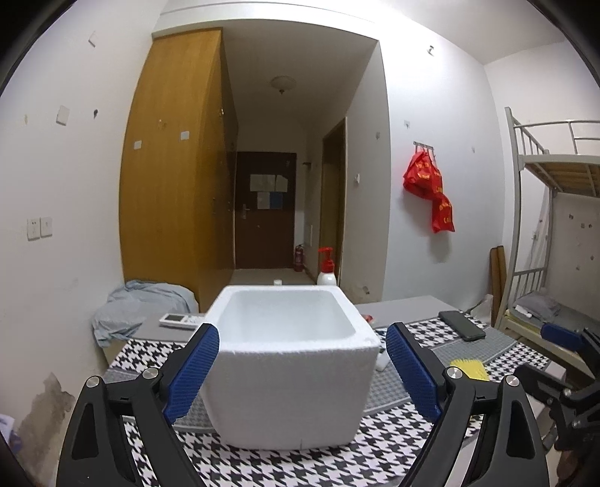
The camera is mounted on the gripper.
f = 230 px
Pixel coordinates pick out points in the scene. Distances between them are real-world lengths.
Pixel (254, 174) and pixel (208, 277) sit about 8.4 feet from each other.
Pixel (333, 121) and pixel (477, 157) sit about 5.5 feet from each other.
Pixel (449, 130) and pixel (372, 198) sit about 3.2 feet from each other.
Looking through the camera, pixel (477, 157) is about 5.0 feet away.
